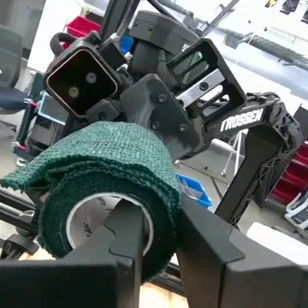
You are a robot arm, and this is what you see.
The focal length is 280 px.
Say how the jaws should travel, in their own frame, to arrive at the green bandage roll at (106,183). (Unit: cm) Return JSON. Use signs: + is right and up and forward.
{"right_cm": -1.9, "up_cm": 1.6, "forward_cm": -1.5}

